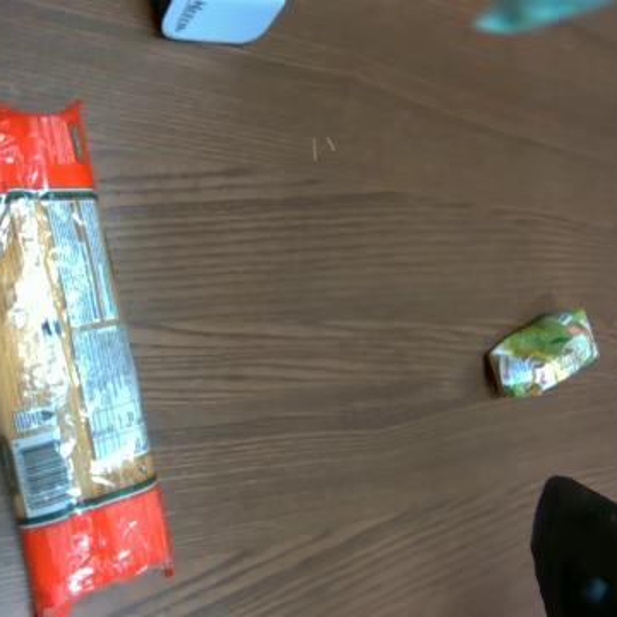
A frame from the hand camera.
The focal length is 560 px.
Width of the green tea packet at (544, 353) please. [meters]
The green tea packet at (544, 353): about 0.060 meters.
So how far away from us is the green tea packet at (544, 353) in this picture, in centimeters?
I'd estimate 53.3 centimeters.
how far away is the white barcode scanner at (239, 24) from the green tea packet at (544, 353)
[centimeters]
I get 40.8 centimeters.
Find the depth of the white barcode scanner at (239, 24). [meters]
I'd say 0.409 meters.
